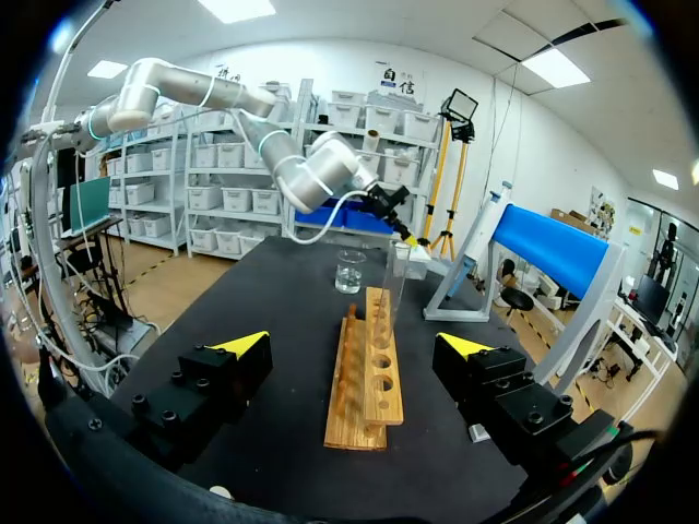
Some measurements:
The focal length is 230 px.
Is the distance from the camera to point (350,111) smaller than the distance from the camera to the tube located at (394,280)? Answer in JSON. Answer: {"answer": false}
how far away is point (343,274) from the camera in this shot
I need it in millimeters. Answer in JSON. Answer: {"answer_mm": 505}
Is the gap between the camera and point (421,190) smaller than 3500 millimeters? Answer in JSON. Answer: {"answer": true}
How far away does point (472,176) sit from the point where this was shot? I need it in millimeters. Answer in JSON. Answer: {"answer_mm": 2232}
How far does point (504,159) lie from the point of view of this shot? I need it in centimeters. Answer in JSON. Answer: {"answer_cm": 215.4}
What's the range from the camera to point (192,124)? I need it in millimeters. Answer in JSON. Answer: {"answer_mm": 1627}
